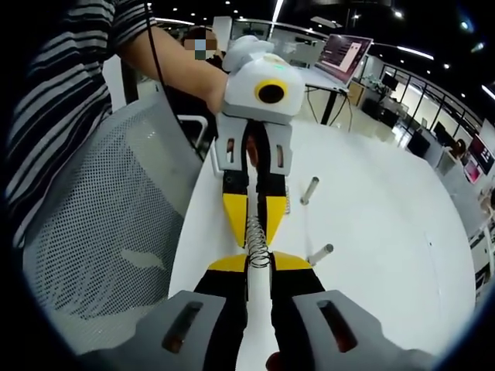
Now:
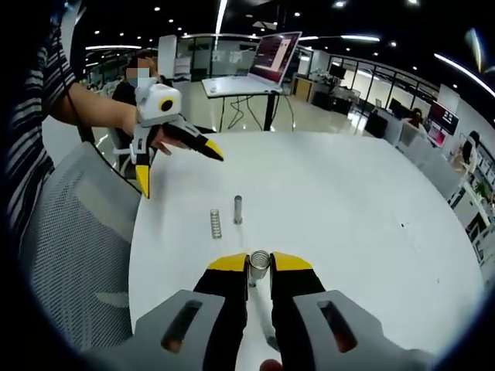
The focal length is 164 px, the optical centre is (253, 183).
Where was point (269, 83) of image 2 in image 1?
[336, 81]
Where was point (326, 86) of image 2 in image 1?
[377, 95]
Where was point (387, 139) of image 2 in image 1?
[428, 161]
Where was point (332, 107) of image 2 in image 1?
[380, 117]
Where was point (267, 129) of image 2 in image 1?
[324, 124]
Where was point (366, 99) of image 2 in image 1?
[413, 116]
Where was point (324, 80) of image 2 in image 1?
[376, 88]
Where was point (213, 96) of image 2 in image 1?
hidden
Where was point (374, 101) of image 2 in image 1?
[421, 120]
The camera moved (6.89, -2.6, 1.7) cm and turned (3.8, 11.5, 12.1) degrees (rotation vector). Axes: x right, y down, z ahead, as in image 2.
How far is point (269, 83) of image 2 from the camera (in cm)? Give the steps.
Same point in image 1: (336, 81)
Lens distortion: too large to triangulate
Depth by eye ≈ 53.5 cm
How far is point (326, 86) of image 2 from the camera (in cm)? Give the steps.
Same point in image 1: (377, 95)
Lens distortion: too large to triangulate
Depth by eye ≈ 409.3 cm
